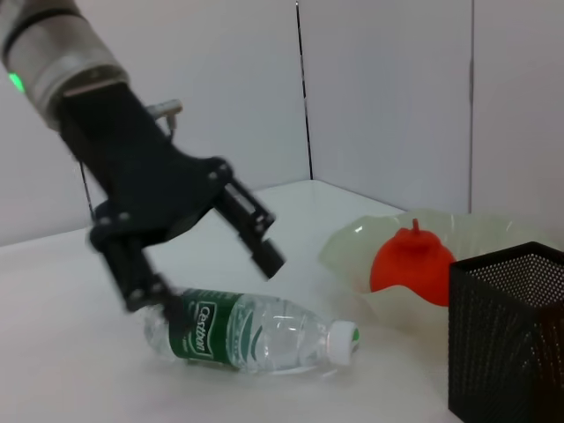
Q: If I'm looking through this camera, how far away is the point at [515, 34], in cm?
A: Its depth is about 55.4 cm.
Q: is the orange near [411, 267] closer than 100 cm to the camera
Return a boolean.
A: True
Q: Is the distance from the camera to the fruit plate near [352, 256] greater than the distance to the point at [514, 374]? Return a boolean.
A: True
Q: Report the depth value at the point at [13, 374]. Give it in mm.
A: Maybe 469 mm.
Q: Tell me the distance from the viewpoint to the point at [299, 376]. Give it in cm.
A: Approximately 42.8 cm.
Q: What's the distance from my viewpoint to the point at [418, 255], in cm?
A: 49.2 cm or so.
